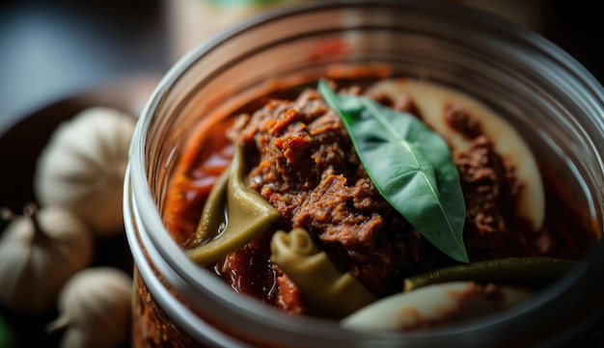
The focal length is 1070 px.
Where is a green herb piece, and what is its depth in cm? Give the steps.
Pixel: (407, 168)
Opposite edges: (322, 81), (467, 260)
Apparent size = √((467 − 322)² + (260 − 81)²) = 230 px
Actual size ≈ 4.4 cm
Distance from the camera = focal length × actual size ÷ apparent size = 1070 × 4.4 ÷ 230 = 20.5 cm
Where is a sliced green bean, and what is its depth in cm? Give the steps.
Pixel: (498, 273)
Opposite edges: (405, 281), (573, 265)
Apparent size = √((573 − 405)² + (281 − 265)²) = 169 px
Actual size ≈ 3.1 cm
Distance from the camera = focal length × actual size ÷ apparent size = 1070 × 3.1 ÷ 169 = 19.6 cm
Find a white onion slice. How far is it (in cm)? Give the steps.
Pixel: (432, 307)
Opposite edges: (340, 322), (527, 291)
Apparent size = √((527 − 340)² + (322 − 291)²) = 190 px
Actual size ≈ 3.2 cm
Distance from the camera = focal length × actual size ÷ apparent size = 1070 × 3.2 ÷ 190 = 18.0 cm
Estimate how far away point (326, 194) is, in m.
0.202
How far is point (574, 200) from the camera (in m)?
0.230
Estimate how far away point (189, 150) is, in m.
0.235
